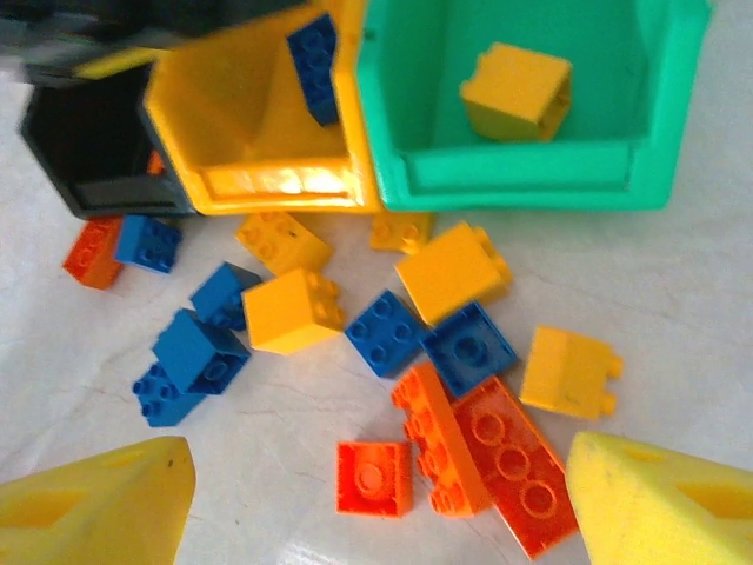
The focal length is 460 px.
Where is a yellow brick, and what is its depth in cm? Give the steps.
Position in the image: (515, 90)
Opposite edges: (462, 82), (568, 109)
Apparent size = sqrt((568 - 462)^2 + (109 - 82)^2) = 109 px
Real size: about 5.4 cm
Distance = focal length * real size / apparent size = 460 * 5.4 / 109 = 22.8 cm
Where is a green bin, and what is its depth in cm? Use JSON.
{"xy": [518, 188], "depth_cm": 19.6}
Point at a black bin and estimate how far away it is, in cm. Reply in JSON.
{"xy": [88, 153], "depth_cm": 32.8}
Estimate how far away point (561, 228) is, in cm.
22.1
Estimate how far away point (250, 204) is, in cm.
25.6
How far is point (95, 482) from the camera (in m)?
0.071
